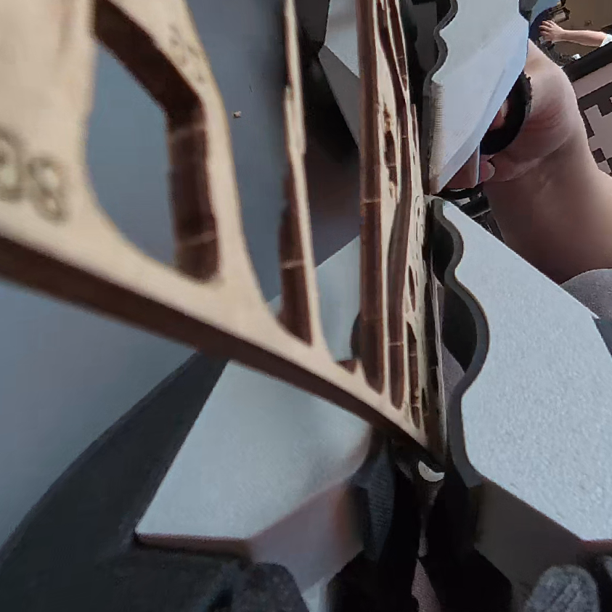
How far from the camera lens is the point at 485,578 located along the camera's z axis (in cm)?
12.2

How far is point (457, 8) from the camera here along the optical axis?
0.526 feet

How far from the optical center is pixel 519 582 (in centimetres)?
7.3

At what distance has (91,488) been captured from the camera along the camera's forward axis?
0.079 meters

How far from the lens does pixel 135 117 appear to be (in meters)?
0.123

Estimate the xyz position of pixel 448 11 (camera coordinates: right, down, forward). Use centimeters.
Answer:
(4.5, -9.2, 17.0)

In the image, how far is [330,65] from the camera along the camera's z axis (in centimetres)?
16.5

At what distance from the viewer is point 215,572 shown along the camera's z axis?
0.067 metres

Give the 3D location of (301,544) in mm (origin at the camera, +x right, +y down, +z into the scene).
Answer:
(1, 27, 71)

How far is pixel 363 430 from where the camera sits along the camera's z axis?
3.09 inches

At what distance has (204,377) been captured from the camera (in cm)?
9.2

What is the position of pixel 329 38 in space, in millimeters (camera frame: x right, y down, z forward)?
(8, -80, 170)
